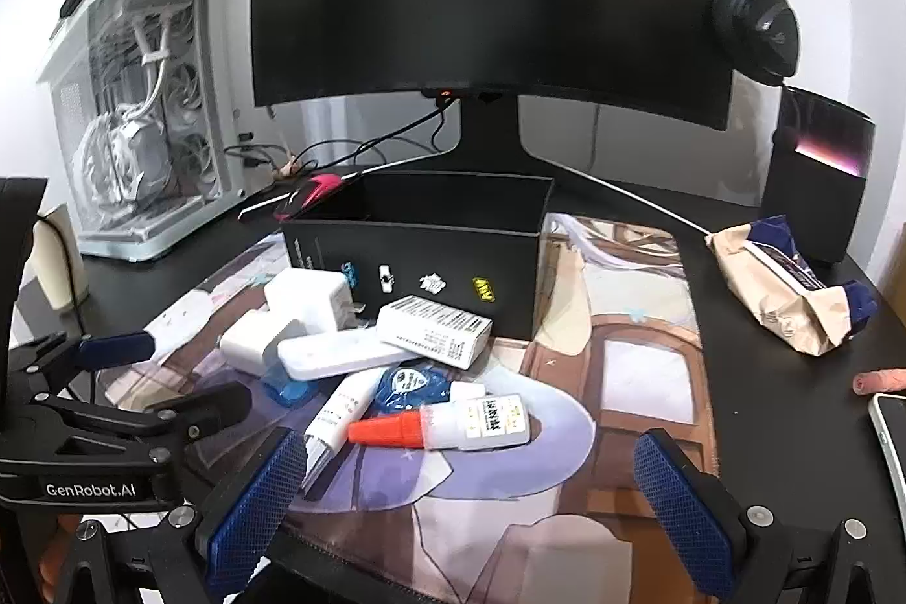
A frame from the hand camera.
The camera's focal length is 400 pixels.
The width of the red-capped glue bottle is 2.1 centimeters.
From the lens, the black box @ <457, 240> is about 22.0 centimeters away.
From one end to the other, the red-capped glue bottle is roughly 8.6 centimeters.
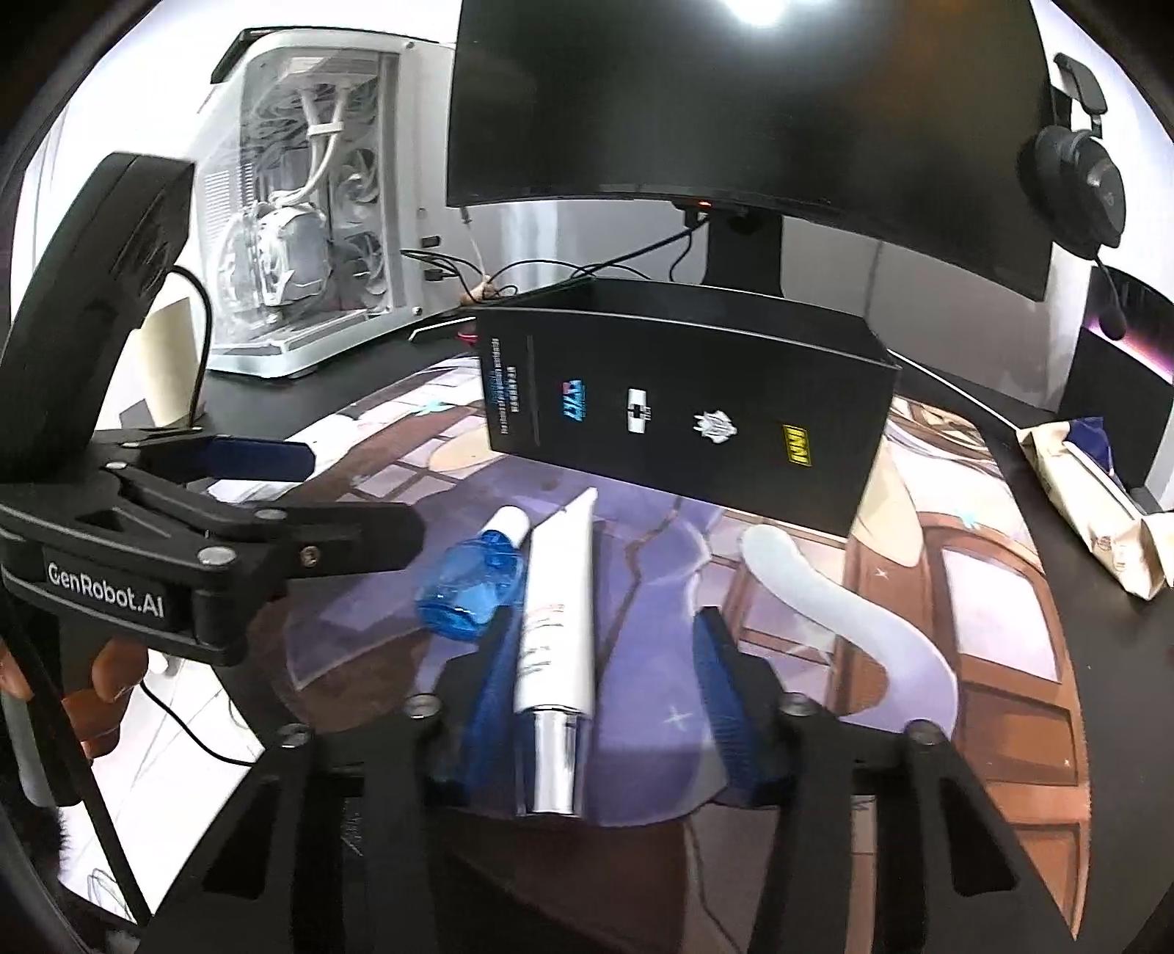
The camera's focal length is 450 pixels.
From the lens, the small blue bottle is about 13.3 centimeters away.
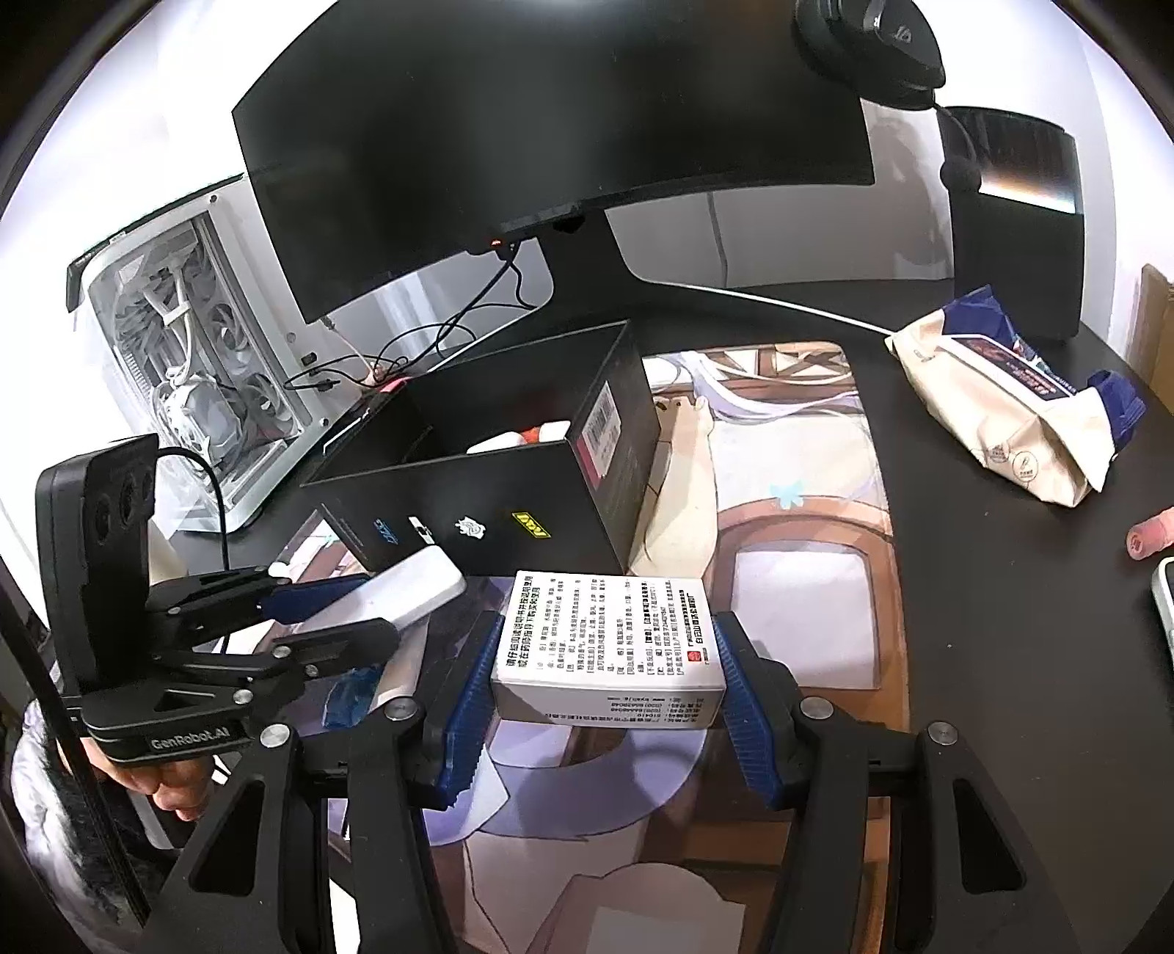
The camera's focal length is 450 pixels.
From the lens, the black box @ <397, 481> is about 18.6 centimeters away.
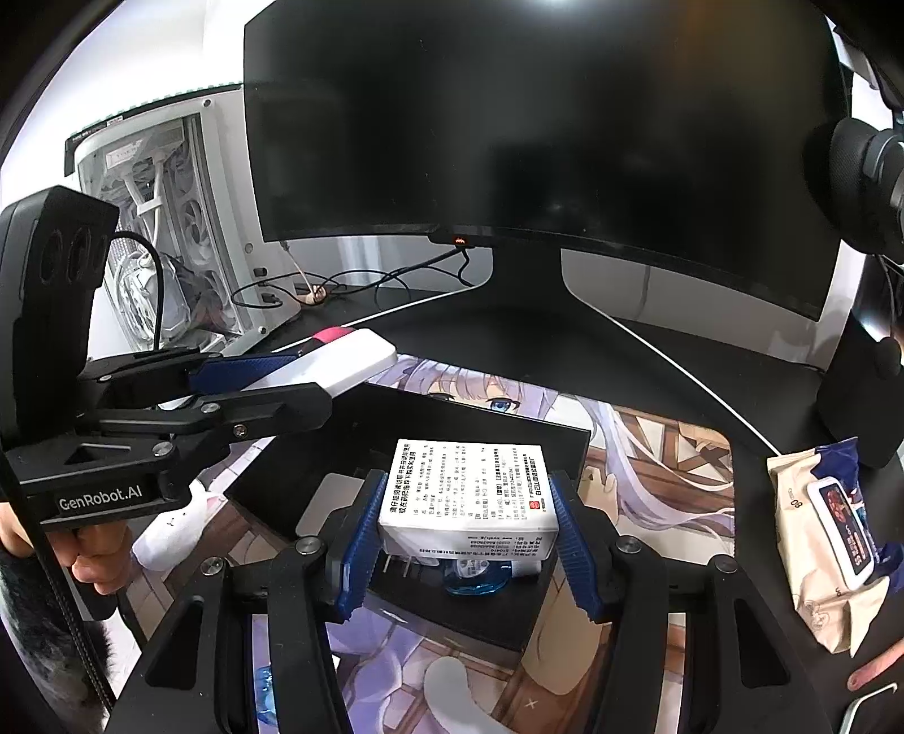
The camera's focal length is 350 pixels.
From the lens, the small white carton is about 10.3 centimeters away.
